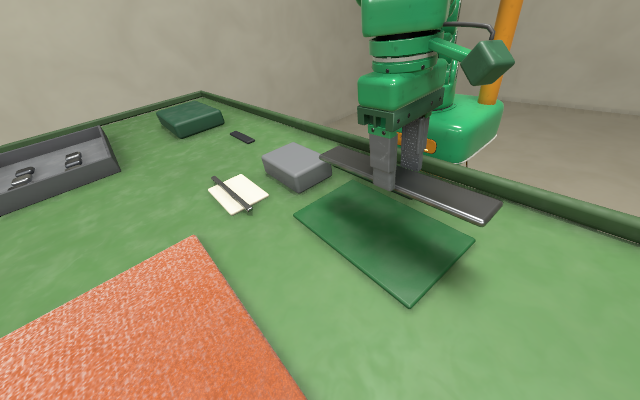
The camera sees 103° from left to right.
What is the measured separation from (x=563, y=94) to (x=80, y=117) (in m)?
4.38

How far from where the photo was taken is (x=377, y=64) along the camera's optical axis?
25.2cm

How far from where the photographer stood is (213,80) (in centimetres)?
221.4

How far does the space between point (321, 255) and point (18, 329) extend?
0.43 meters

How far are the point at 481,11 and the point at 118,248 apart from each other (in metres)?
3.96

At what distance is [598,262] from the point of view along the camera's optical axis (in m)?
0.33

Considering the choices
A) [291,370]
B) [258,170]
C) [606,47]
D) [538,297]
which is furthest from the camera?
[606,47]

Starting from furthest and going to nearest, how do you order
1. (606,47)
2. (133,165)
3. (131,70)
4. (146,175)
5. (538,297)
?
(606,47) > (131,70) > (133,165) > (146,175) > (538,297)

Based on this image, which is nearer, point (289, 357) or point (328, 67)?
point (289, 357)

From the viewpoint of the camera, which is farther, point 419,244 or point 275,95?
point 275,95

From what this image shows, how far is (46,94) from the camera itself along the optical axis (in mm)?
1626

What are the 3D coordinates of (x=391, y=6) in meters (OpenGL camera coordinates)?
(0.059, 0.161, -0.211)

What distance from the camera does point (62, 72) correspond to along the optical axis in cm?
163.4

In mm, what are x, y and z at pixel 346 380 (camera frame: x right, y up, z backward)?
(27, -185, -260)

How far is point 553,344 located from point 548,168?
2249 mm

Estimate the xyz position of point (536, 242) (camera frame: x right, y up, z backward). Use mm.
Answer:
(310, -61, -364)

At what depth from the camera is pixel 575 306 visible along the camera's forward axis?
0.944 ft

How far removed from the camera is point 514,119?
2660 mm

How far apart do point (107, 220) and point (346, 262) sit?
54.0 centimetres

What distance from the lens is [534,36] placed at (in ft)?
8.71

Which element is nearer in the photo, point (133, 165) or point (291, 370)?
point (291, 370)

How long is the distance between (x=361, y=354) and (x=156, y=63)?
2.40 metres

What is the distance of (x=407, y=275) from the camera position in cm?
34.0
